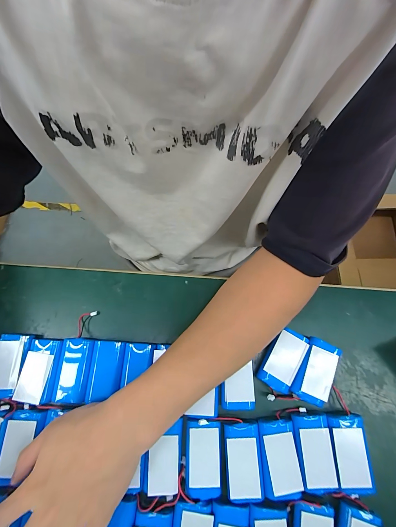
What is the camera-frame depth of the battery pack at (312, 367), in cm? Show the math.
Edge pixels: (328, 343), (306, 402)
Actual size across the line of sight ≈ 7.1 cm
Apparent size = √((328 - 306)² + (402 - 343)²) = 63 px
Focal length ≈ 250 px
Distance from the camera = focal length × actual size / apparent size = 250 × 7.1 / 63 = 28.2 cm
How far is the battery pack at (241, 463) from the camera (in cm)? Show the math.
Edge pixels: (240, 423), (246, 503)
Actual size across the line of sight ≈ 8.2 cm
Apparent size = √((246 - 240)² + (503 - 423)²) = 80 px
Distance from the camera = focal length × actual size / apparent size = 250 × 8.2 / 80 = 25.6 cm
